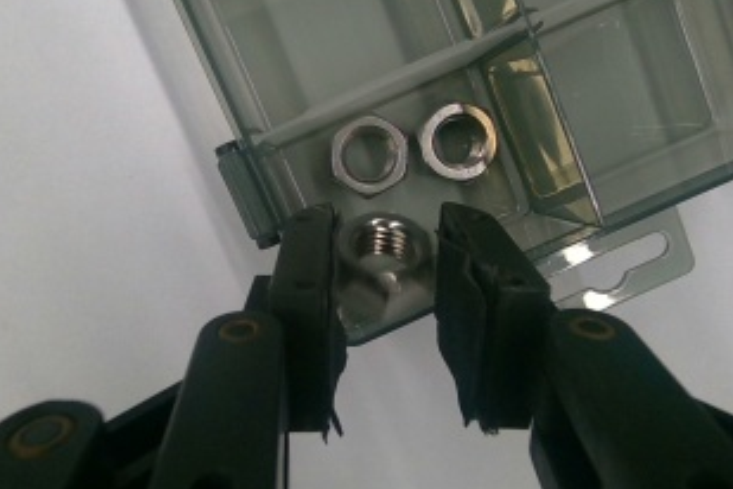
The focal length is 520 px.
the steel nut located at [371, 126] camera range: 136 millimeters.
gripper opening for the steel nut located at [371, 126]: 19 millimeters.
